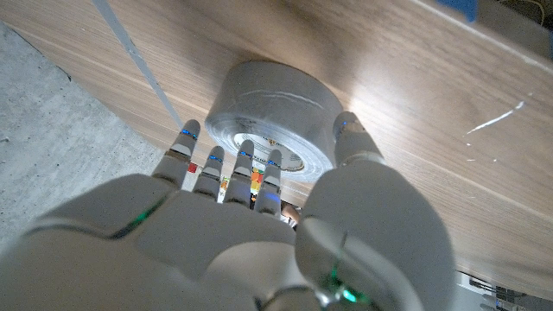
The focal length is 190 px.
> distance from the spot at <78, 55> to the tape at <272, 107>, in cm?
32.8
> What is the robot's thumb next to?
The thumb is next to the side of a grey roll of tape.
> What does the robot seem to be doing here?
The robot hand seems to be reaching for or gripping a roll of tape.
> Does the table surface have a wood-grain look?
Yes, it does.
